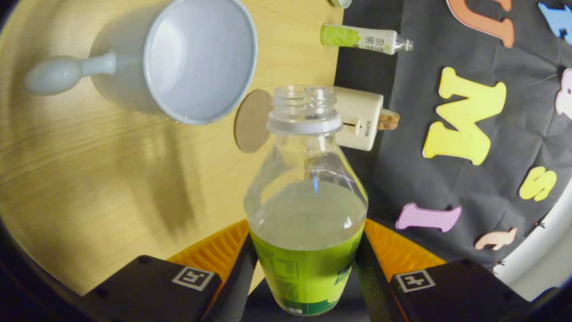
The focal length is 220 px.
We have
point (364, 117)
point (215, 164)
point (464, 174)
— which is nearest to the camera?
point (215, 164)

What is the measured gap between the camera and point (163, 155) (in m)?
0.184

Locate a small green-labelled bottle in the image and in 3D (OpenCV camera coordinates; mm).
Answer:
(361,38), at (149, -283, 366)

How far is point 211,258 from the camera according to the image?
0.324 ft

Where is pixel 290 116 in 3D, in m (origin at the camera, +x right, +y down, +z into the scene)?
(0.002, -0.021, 0.093)

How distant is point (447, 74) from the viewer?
50.0 cm

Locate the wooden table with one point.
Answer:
(90,183)

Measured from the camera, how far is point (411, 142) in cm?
64.1

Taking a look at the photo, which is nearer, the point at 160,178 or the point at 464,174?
the point at 160,178

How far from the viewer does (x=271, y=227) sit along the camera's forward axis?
101 millimetres

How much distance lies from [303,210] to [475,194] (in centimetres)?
90.1

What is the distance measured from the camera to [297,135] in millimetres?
93

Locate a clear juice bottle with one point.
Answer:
(305,204)

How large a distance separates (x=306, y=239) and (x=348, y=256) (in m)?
0.033

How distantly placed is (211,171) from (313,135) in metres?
0.191

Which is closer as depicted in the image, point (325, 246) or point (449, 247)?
point (325, 246)

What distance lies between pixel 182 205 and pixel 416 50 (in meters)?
0.721

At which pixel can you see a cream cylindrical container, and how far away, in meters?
(361,118), 0.428 meters

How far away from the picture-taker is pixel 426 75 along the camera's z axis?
1.740 feet

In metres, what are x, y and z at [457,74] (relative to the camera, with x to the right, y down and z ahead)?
(0.535, -0.292, 0.487)

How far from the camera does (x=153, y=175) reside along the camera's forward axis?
0.586ft

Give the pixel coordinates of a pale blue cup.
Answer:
(187, 58)

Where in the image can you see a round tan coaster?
[251,121]
